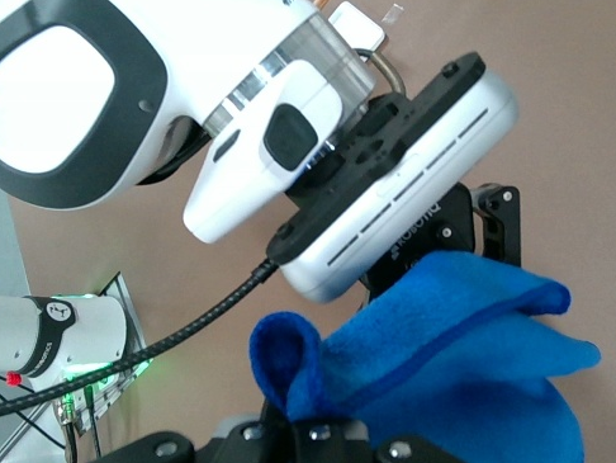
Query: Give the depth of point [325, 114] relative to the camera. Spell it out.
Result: two hundred five millimetres
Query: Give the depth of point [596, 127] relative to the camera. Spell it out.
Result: four hundred eighty-six millimetres
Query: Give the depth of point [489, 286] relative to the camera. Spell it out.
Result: one hundred seventy-seven millimetres
